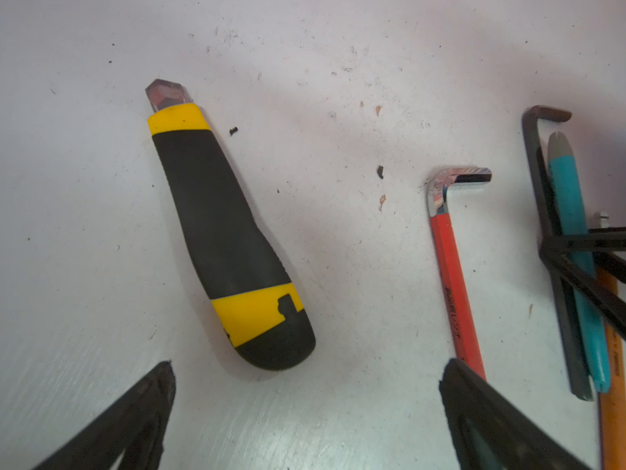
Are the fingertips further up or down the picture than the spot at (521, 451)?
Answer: up
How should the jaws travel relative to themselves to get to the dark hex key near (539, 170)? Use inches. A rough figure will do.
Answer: 7 in to the right / 1 in up / 5 in forward
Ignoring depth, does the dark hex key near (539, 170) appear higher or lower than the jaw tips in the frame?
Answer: higher
